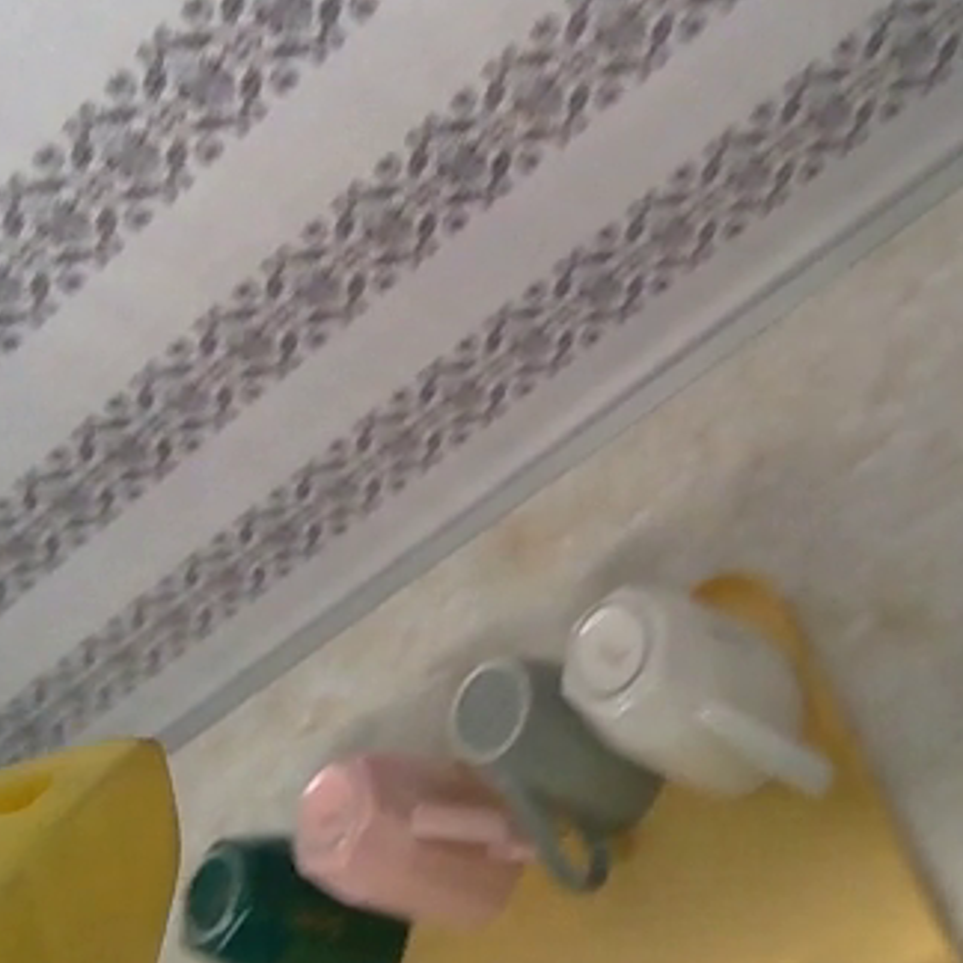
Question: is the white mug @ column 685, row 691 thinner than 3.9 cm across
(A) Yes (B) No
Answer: (B)

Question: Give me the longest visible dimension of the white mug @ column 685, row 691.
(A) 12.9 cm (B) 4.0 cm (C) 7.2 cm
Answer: (A)

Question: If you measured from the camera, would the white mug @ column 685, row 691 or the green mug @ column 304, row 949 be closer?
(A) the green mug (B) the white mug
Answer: (B)

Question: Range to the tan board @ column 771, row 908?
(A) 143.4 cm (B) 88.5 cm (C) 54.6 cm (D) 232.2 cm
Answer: (C)

